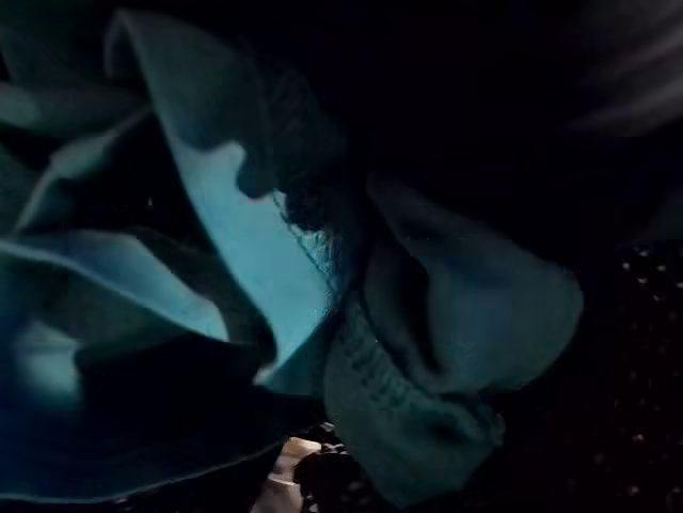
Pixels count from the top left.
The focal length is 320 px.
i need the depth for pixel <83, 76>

The camera is 6.2cm from pixel <83, 76>.

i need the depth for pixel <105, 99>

The camera is 6.1cm from pixel <105, 99>.

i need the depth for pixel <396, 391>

The camera is 6.2cm from pixel <396, 391>.

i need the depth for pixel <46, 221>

The camera is 6.5cm from pixel <46, 221>.

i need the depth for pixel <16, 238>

The camera is 6.2cm from pixel <16, 238>.

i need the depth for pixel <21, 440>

The camera is 7.0cm from pixel <21, 440>.

